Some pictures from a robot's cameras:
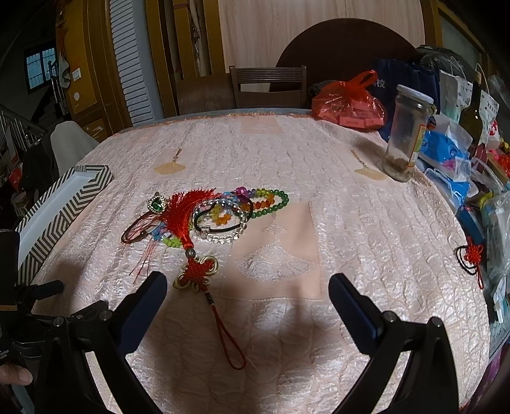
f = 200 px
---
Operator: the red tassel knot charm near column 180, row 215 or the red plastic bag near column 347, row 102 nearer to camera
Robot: The red tassel knot charm
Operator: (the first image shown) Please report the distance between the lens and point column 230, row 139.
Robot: 42.3 centimeters
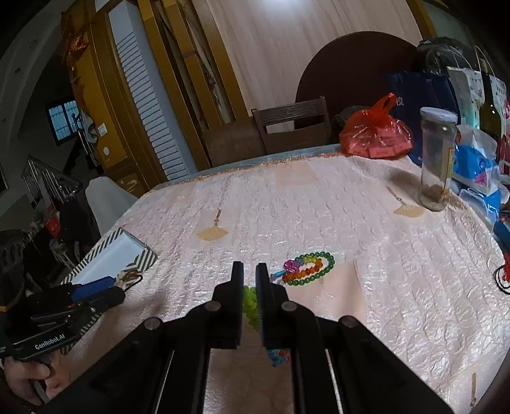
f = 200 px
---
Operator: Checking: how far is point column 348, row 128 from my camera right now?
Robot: 47.3 centimeters
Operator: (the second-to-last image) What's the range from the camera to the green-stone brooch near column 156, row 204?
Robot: 27.5 centimeters
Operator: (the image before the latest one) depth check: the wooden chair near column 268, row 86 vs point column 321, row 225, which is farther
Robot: The wooden chair near column 268, row 86
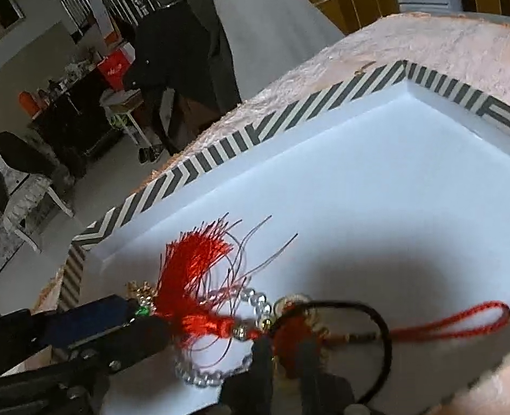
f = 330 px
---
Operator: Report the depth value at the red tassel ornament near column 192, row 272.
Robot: 21.4 centimeters
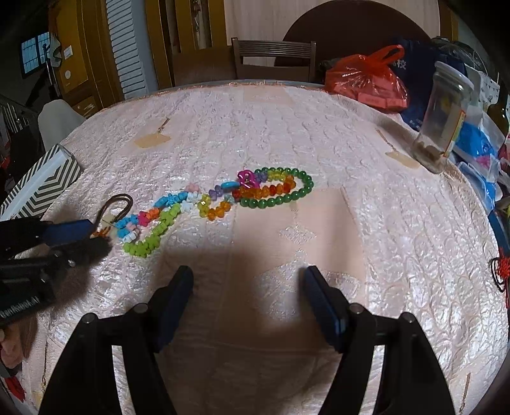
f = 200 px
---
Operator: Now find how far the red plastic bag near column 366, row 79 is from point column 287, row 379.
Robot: 54.2 centimeters
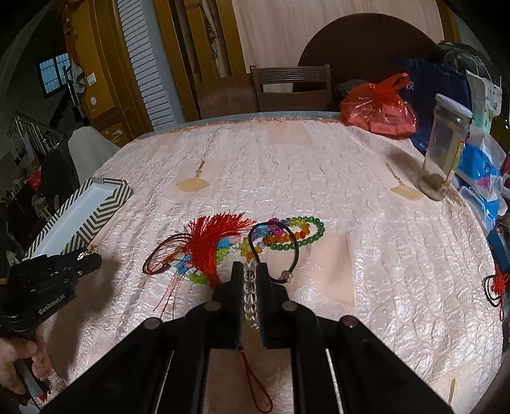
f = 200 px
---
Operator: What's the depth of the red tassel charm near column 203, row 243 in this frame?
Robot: 22.5 centimeters
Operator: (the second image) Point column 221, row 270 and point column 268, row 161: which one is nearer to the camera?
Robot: Point column 221, row 270
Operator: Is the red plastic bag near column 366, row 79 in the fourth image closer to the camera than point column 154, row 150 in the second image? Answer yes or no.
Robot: Yes
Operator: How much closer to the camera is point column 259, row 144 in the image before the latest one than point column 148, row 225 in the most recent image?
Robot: 5.9 centimeters
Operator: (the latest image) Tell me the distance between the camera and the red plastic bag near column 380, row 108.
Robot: 34.4 centimeters
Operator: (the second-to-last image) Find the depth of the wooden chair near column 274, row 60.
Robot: 79.0 centimeters
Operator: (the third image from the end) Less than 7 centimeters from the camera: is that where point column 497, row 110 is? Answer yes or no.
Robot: No
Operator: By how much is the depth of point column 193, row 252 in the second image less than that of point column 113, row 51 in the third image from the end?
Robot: 207.9 centimeters
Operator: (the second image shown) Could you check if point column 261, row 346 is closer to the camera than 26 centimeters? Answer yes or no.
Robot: Yes
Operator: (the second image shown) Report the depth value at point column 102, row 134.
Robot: 104.9 centimeters
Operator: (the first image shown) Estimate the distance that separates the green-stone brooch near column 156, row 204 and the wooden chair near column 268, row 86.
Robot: 111.9 centimeters
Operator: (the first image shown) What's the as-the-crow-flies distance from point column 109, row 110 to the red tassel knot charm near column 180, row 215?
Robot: 129.6 centimeters
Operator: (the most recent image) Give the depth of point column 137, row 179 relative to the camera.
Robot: 40.9 centimeters
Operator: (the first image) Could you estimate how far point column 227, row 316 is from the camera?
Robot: 15.7 centimeters
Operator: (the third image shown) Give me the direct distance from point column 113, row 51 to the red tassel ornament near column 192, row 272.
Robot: 287.7 centimeters
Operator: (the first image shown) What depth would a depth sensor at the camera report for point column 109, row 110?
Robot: 91.2 centimeters
